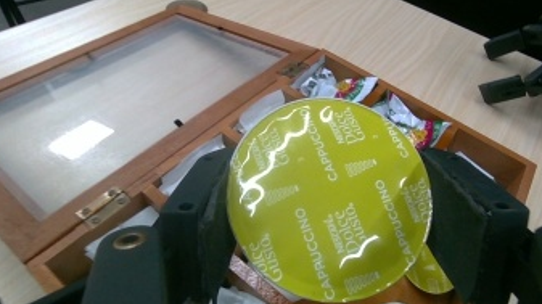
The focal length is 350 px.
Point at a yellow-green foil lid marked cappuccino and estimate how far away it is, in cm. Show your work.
Position in the image: (330, 195)
Edges: (229, 200), (430, 200)
Apparent size = 430 - 229 = 201 px
Physical size: about 5.0 cm
Distance = focal length * physical size / apparent size = 350 * 5.0 / 201 = 8.7 cm
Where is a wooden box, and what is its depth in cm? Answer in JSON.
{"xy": [164, 81], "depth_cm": 32.6}
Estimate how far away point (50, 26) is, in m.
0.370
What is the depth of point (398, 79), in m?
0.386
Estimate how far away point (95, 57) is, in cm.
32.6
